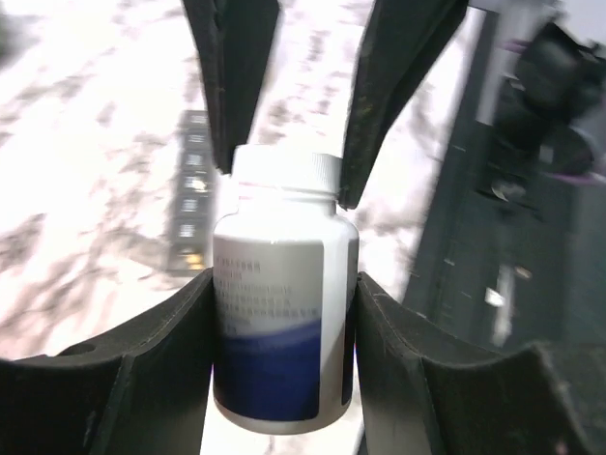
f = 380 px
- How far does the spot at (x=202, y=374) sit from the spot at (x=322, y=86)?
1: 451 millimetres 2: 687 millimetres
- 1
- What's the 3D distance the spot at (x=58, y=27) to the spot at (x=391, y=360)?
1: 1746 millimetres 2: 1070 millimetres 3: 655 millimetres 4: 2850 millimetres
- 3
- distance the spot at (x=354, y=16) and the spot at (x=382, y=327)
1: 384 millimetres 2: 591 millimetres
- 2
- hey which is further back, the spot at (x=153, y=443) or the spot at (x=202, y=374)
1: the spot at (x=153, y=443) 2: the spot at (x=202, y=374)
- 2
